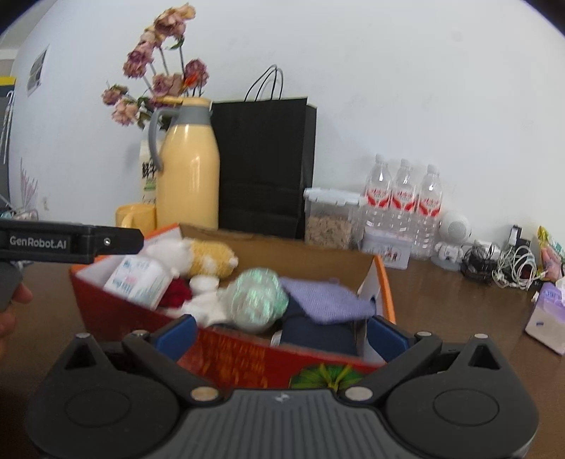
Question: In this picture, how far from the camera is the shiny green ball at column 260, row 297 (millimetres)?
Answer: The shiny green ball at column 260, row 297 lies at roughly 244 mm from the camera.

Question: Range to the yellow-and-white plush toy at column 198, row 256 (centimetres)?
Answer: The camera is separated from the yellow-and-white plush toy at column 198, row 256 by 35.1 cm.

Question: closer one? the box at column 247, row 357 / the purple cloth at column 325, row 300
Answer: Between the box at column 247, row 357 and the purple cloth at column 325, row 300, the lens is nearest to the box.

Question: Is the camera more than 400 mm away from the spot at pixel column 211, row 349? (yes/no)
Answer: no

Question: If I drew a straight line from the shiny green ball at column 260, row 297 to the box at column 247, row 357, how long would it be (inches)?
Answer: As the crow flies, the shiny green ball at column 260, row 297 to the box at column 247, row 357 is 3.1 in.

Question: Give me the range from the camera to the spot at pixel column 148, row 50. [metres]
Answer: The spot at pixel column 148, row 50 has a depth from the camera of 0.399 m.

